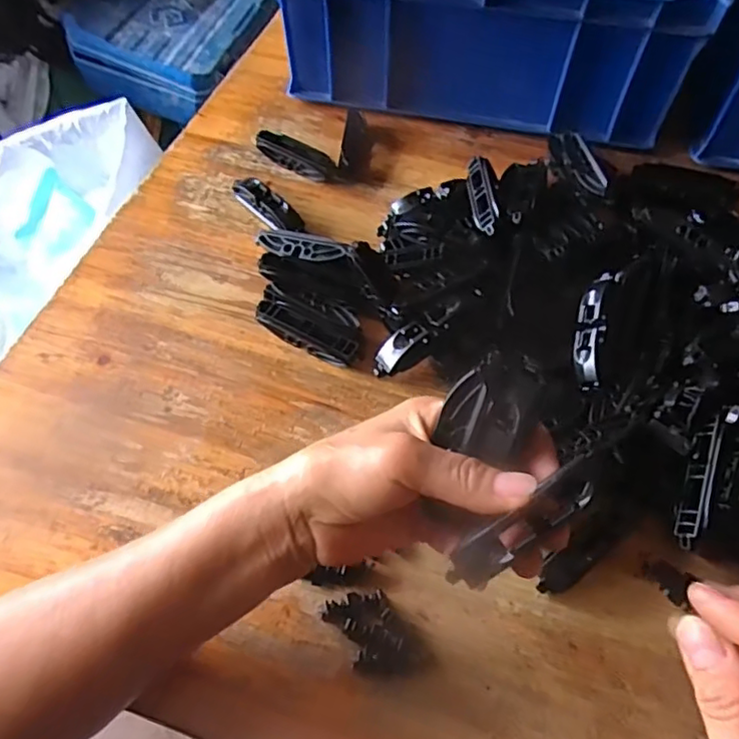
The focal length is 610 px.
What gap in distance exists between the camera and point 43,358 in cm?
40.8

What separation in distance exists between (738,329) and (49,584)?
38.2 centimetres

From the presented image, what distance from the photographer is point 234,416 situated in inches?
14.97

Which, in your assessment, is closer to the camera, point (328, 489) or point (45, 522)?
point (328, 489)

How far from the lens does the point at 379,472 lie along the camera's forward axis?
24.4cm

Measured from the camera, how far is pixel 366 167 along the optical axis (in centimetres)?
51.4

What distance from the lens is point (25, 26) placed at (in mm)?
1177

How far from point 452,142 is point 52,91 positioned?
1076 millimetres

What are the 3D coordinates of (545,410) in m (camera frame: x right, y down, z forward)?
(0.105, 0.024, 0.362)

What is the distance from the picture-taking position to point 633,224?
1.469ft

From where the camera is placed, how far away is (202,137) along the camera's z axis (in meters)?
0.535

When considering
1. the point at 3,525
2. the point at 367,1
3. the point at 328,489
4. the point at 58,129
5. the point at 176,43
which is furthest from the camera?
the point at 176,43

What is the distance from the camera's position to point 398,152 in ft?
1.728

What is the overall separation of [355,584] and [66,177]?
574mm

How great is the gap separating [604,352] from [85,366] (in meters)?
0.339

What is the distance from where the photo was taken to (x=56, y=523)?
1.130 feet

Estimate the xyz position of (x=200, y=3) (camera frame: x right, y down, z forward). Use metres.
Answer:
(-0.350, -0.758, 1.258)

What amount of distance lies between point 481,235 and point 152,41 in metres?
1.027

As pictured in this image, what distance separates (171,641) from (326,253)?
0.864 ft

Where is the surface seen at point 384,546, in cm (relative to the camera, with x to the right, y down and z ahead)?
(0.7, 8.1, 27.9)

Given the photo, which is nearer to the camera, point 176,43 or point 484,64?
point 484,64

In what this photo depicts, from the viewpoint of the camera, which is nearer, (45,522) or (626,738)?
(626,738)

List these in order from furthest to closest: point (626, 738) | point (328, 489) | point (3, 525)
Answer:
1. point (3, 525)
2. point (626, 738)
3. point (328, 489)
